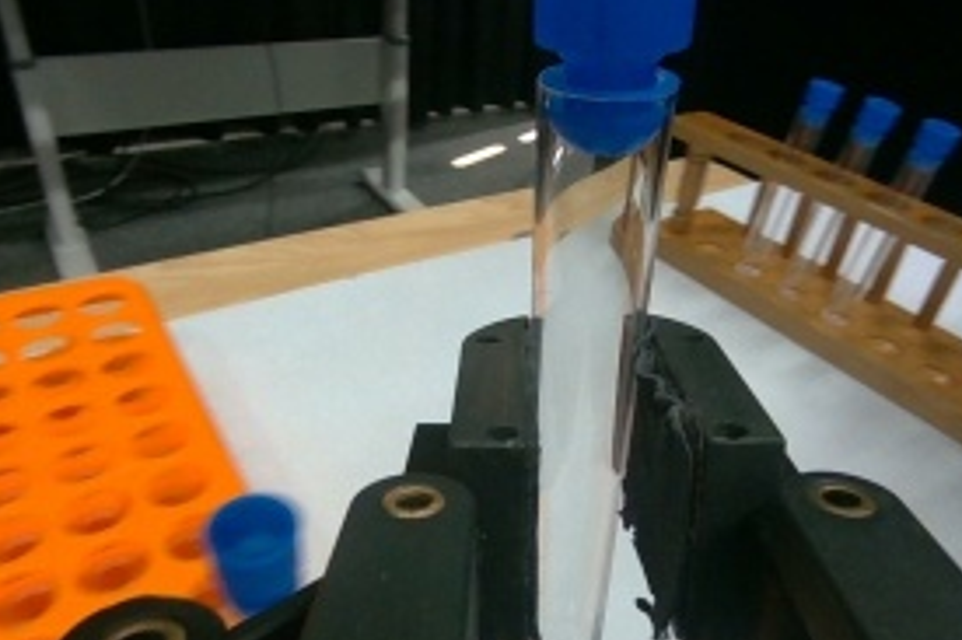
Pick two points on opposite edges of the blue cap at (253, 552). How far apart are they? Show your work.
True size ≈ 1.3 cm
Edge pixels: (215, 566), (295, 539)
Size in pixels = √((295 - 215)² + (566 - 539)²) = 84 px
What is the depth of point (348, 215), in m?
1.856
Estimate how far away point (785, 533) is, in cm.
6.9
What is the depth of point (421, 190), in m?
2.043
